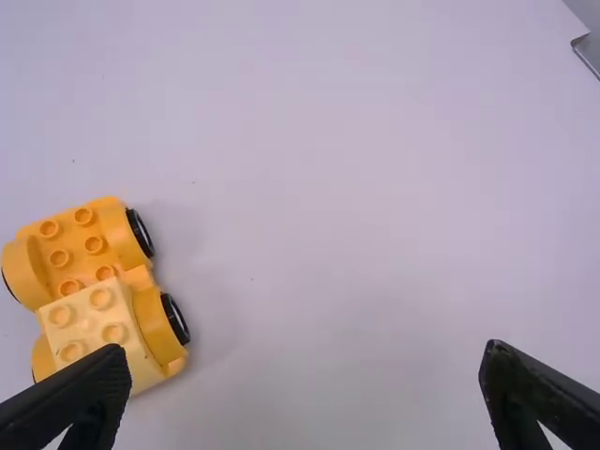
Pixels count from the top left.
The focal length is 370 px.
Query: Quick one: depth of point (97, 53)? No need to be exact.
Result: 23 cm.
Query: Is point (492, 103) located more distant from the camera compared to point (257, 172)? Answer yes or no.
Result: yes
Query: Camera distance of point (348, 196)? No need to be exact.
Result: 22 cm from the camera.
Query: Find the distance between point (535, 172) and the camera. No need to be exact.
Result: About 25 cm.
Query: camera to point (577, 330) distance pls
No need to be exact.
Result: That's 22 cm.
